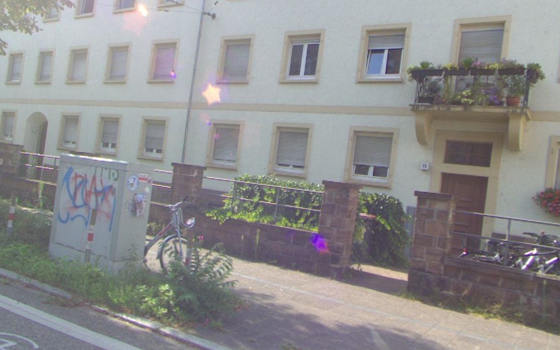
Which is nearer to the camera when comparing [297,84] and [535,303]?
[535,303]

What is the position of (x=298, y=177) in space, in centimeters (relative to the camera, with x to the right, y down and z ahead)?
(57, 7, 1592)

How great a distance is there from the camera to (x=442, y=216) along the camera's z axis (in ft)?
25.7

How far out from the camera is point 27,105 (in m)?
24.1

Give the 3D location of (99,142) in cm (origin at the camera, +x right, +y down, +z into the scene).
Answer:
(-795, -135, 2120)

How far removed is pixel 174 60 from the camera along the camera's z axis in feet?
63.6

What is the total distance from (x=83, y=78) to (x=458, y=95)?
16.5 metres

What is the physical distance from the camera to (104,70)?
21.3 meters

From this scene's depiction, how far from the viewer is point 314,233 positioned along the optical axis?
8.98 m

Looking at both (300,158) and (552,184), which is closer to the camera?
(552,184)

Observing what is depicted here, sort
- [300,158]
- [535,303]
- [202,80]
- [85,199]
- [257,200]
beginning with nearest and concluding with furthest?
[85,199]
[535,303]
[257,200]
[300,158]
[202,80]

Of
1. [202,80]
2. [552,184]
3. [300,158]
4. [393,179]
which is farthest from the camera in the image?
[202,80]

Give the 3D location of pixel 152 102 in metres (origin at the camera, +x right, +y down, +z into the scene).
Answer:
(-5.14, -2.82, 19.62)

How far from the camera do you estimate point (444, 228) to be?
781 centimetres

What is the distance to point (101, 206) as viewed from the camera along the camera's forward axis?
630cm

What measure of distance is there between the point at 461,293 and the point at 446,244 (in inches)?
28.3

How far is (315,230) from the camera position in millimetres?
9035

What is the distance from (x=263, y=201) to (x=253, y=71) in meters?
8.22

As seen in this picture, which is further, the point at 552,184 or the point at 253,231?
the point at 552,184

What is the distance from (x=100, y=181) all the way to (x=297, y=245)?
3958mm

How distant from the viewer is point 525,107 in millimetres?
12864

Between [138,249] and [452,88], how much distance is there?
10468 millimetres

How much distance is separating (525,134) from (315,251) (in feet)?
23.7
